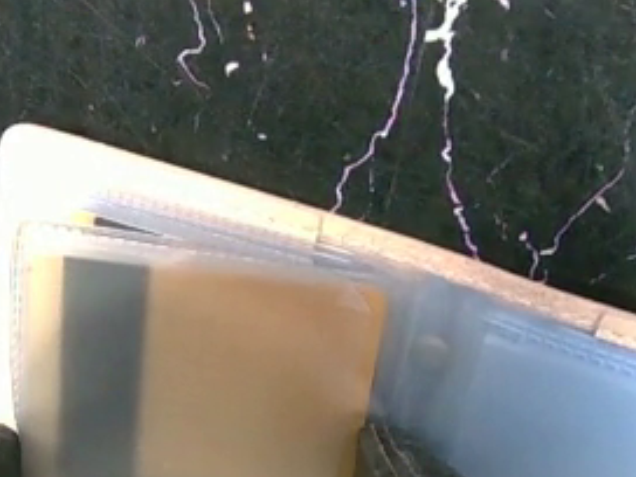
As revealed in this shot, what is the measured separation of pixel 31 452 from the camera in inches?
5.66

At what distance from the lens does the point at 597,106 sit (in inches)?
5.04

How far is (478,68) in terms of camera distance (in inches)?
5.20

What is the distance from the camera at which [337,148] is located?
0.465 feet

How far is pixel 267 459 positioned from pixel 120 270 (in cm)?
3.9

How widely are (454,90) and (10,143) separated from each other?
0.256ft

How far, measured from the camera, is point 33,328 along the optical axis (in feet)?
0.463

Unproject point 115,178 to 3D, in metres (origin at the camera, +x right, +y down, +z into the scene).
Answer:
(-0.034, -0.010, 0.152)

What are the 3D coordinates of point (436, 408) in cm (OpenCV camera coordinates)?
(1.8, 2.7, 14.4)

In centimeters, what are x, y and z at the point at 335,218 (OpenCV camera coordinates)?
(0.2, -0.3, 14.4)

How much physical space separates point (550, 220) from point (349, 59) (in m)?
0.037

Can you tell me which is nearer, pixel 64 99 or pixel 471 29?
pixel 471 29

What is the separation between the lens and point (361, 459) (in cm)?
13.5

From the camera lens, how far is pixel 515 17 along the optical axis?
0.129 metres

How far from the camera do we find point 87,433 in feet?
0.471

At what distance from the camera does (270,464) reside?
0.148 meters

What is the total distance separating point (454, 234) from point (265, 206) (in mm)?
30

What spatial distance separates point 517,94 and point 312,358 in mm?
49

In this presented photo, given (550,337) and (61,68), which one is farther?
(61,68)

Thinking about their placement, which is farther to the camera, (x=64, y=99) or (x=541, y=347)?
(x=64, y=99)
